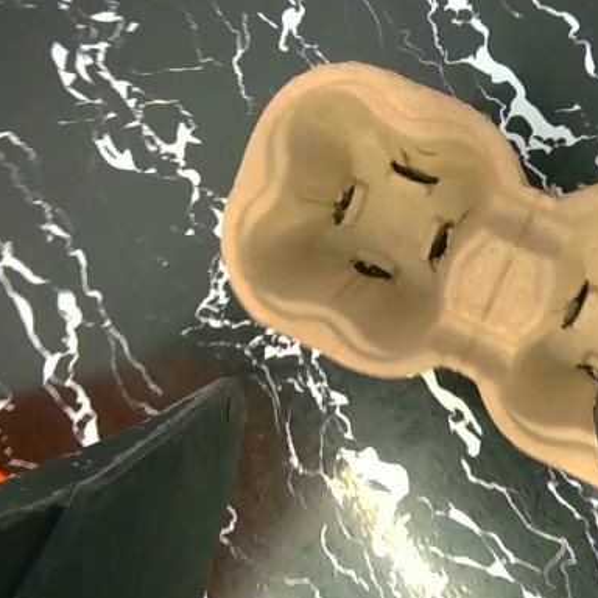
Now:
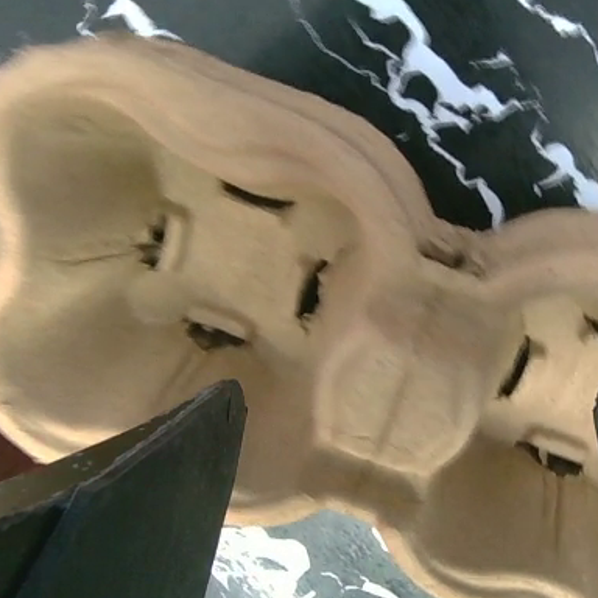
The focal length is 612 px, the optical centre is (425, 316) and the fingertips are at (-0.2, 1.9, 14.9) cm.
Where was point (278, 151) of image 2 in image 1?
[447, 119]
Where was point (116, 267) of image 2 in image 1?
[321, 212]
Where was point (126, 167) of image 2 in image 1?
[338, 150]
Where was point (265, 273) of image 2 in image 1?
[411, 228]
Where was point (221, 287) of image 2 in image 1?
[381, 238]
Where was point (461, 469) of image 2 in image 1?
[537, 366]
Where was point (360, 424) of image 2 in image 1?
[475, 296]
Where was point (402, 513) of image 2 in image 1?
[495, 373]
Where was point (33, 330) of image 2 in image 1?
[270, 239]
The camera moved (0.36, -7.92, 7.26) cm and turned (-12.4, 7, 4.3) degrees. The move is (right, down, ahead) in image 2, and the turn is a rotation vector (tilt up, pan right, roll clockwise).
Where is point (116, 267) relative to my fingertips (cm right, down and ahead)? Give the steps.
Same point in image 1: (321, 212)
Lens distortion: small
Without the rotation = (321, 212) rotated by (12.4, -7, -4.3) degrees = (219, 75)
Parallax in y = 75 - 267 = -192 px
Pixels from centre = 75 - 316 = -241 px
Depth = (focal length * move down - pixels from centre * move ahead) / parallax = (612 * (-7.92) - (-241) * 7.26) / (-192) = (-4847.04 - (-1749.66)) / (-192) = -3097.38 / (-192) = 16.1 cm
Right of the camera = (x - centre x) * depth / focal length = (116 - 425) * 16.1 / 612 = -8.1 cm
Down from the camera = (y - centre y) * depth / focal length = (267 - 316) * 16.1 / 612 = -1.3 cm
Offset = (right, down, depth) - fingertips = (-8.1, -1.3, 16.1) - (-0.2, 1.9, 14.9) = (-7.9, -3.2, 1.2) cm
Is that point where the fingertips would close? no
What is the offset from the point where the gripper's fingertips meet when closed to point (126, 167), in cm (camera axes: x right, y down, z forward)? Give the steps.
Same point in image 1: (338, 150)
Lens distortion: small
Without the rotation = (338, 150) rotated by (12.4, -7, -4.3) degrees = (229, 0)
Parallax in y = 0 - 167 = -167 px
Pixels from centre = 0 - 316 = -316 px
Depth = (focal length * move down - pixels from centre * move ahead) / parallax = (612 * (-7.92) - (-316) * 7.26) / (-167) = (-4847.04 - (-2294.16)) / (-167) = -2552.88 / (-167) = 15.3 cm
Right of the camera = (x - centre x) * depth / focal length = (126 - 425) * 15.3 / 612 = -7.5 cm
Down from the camera = (y - centre y) * depth / focal length = (167 - 316) * 15.3 / 612 = -3.7 cm
Offset = (right, down, depth) - fingertips = (-7.5, -3.7, 15.3) - (-0.2, 1.9, 14.9) = (-7.3, -5.6, 0.4) cm
Is that point where the fingertips would close? no
